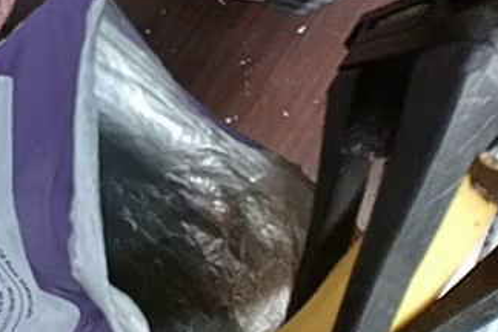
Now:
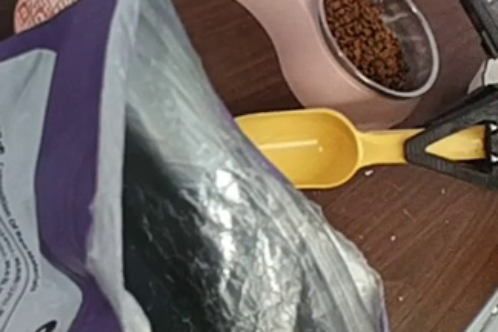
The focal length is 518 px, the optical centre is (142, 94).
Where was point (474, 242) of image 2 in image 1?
hidden
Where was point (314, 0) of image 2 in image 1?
out of view
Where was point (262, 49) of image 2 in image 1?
out of view
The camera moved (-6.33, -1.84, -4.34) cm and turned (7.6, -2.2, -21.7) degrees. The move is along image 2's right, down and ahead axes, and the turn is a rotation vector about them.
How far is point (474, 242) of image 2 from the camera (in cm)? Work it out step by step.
Same point in image 1: hidden, so can't triangulate
Estimated depth ~ 42.9 cm
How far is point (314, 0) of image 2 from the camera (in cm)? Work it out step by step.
Same point in image 1: out of view, so can't triangulate
Estimated depth ~ 44.6 cm
